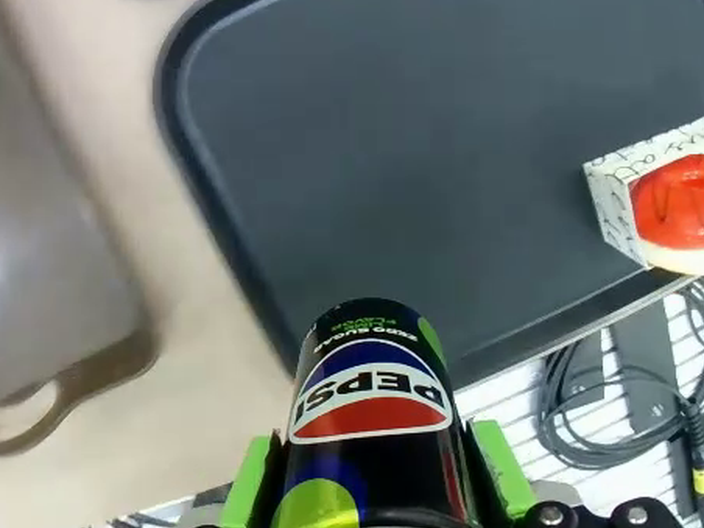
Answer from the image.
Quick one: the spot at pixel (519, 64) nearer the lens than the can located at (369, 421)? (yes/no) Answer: no
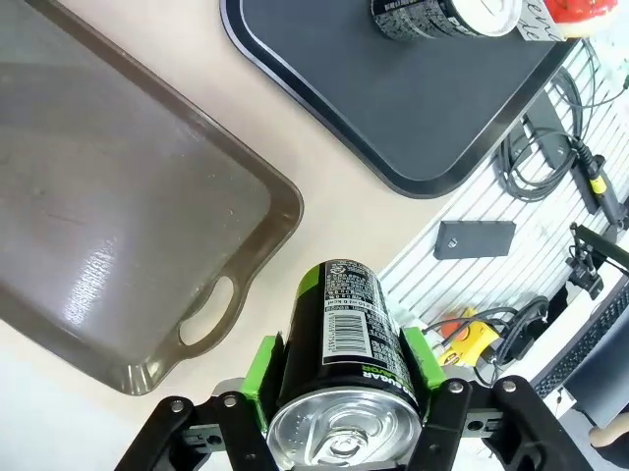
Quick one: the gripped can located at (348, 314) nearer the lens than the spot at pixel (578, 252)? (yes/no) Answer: yes
